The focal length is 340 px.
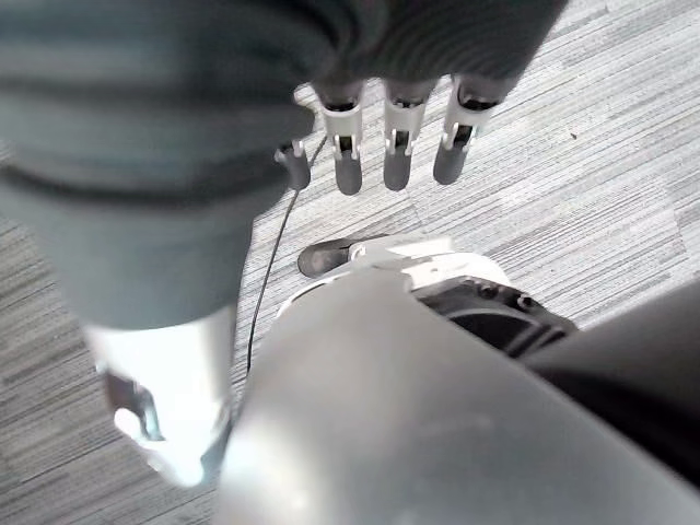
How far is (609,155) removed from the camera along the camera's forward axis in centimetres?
59.9

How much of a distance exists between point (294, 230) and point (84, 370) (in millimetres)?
445

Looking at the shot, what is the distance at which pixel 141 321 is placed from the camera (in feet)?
0.19

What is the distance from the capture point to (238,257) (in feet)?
0.20

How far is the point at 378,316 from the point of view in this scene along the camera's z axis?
9.0 centimetres

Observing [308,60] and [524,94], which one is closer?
[308,60]

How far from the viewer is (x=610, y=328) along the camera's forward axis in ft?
0.20

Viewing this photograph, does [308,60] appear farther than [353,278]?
No

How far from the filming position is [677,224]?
622 mm

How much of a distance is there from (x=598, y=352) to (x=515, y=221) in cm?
64.1

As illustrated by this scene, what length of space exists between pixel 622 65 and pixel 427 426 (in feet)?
2.59

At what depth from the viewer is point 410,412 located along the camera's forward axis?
0.200 ft

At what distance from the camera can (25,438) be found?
63.2 cm

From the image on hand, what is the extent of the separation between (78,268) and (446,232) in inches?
24.60

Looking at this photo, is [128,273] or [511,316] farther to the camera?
[511,316]

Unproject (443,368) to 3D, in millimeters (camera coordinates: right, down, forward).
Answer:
(20, 16, 64)

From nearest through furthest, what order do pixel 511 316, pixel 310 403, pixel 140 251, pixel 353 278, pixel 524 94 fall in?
pixel 140 251 → pixel 310 403 → pixel 511 316 → pixel 353 278 → pixel 524 94

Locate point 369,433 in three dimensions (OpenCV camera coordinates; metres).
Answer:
(0.006, 0.028, 0.063)

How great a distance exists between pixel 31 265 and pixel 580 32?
0.99 meters

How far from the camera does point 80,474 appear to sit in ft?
2.12

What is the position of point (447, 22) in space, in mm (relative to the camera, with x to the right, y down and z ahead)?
(21, -47, 63)

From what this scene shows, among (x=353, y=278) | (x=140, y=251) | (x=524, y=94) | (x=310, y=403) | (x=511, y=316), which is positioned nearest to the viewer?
(x=140, y=251)

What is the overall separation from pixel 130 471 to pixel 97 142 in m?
0.79
